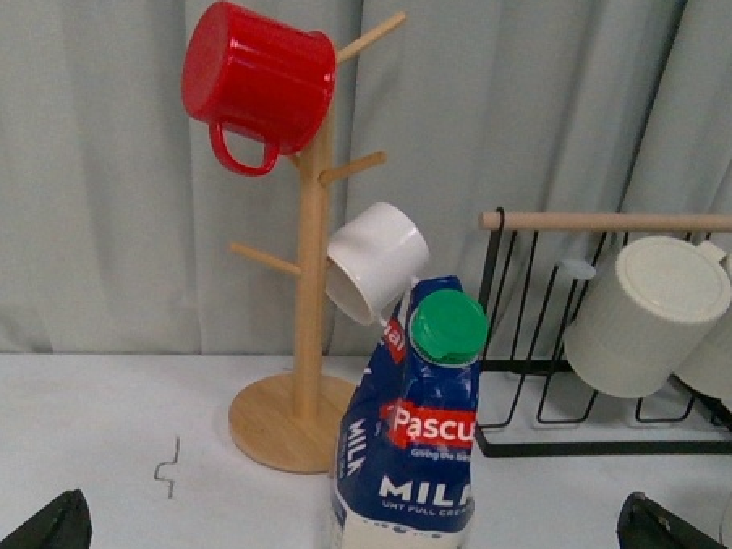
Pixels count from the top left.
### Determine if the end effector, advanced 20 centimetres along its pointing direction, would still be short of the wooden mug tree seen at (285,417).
Yes.

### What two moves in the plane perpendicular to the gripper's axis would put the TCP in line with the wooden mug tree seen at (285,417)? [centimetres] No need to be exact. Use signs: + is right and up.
[-1, -23]

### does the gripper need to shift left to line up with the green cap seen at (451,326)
No.

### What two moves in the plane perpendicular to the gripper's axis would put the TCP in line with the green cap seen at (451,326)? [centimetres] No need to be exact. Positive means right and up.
[6, -5]

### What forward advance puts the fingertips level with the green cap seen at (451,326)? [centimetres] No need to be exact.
16

